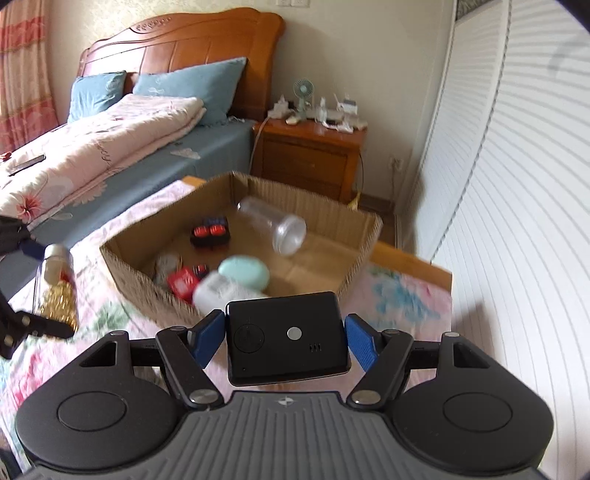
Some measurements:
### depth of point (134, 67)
around 128.8 centimetres

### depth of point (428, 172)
around 111.7 centimetres

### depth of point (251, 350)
around 12.3 centimetres

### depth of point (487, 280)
around 39.7 centimetres

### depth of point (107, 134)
around 74.5 centimetres

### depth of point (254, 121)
around 123.0 centimetres

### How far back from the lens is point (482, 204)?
around 47.5 centimetres

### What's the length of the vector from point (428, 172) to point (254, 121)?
around 86.4 centimetres

